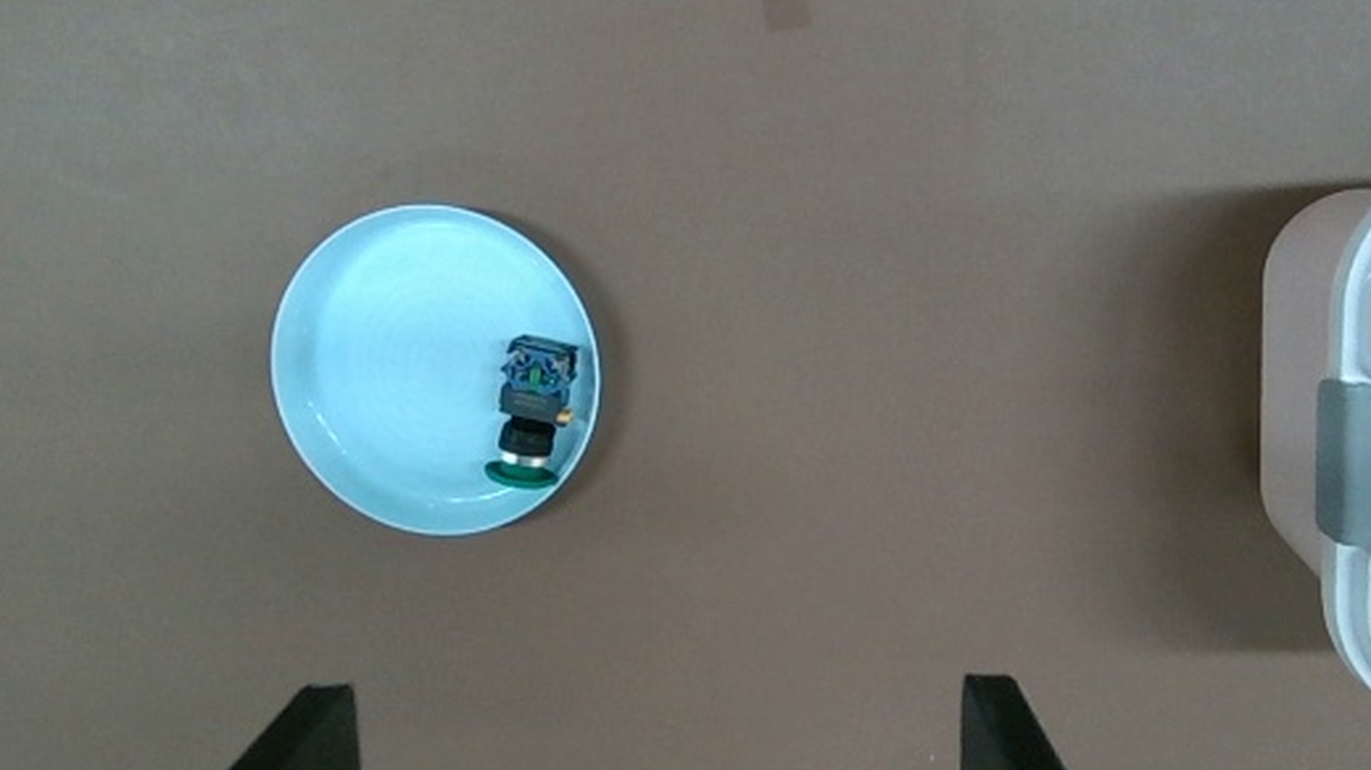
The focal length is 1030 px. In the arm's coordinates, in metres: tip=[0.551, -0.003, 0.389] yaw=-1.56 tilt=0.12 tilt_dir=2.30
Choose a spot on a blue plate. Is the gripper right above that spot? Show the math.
Blue plate: at (402, 312)
Going straight down, the gripper lands at: (775, 305)
Offset right in the image ≈ -0.208 m
Offset up in the image ≈ -0.002 m
Image right, in the arm's axes = (cos(yaw), sin(yaw)) = (cos(-1.56), sin(-1.56)) = (0.011, -1.000)
Image up, in the arm's axes = (-sin(yaw), cos(yaw)) = (1.000, 0.011)
Move = offset right × image right + offset up × image up = -0.208 × (0.011, -1.000) + (-0.002) × (1.000, 0.011) = (-0.004, 0.208) m
Goal = tip + move = (0.551, -0.003) + (-0.004, 0.208) = (0.547, 0.205) m
Length of the move = √((-0.004)² + 0.208²) = 0.208 m
Lined up (within 0.02 m)? 0.208 ≥ 0.02, so no
